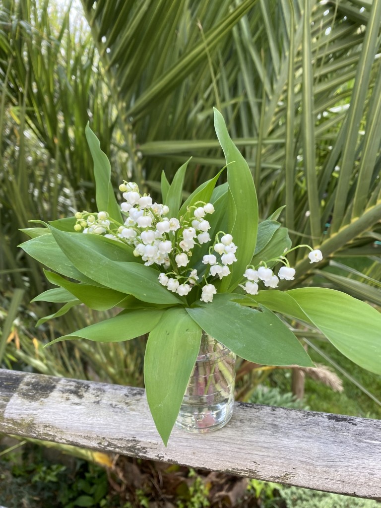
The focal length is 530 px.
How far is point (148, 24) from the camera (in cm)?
72.1
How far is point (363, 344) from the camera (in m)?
0.419
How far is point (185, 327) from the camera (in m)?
0.471
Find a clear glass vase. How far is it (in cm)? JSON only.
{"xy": [209, 388], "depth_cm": 56.4}
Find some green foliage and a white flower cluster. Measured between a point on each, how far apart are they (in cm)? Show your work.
Green foliage: pixel (169, 365), depth ≈ 45.3 cm
White flower cluster: pixel (180, 244), depth ≈ 48.6 cm
Gap in the image plane ≈ 10.5 cm
Depth gap = 48.6 − 45.3 = 3.3 cm
Straight-line distance = √(gap in the image plane² + depth gap²) = √(10.5² + 3.3²) = 11.0 cm
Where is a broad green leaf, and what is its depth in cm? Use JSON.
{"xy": [236, 203], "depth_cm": 48.3}
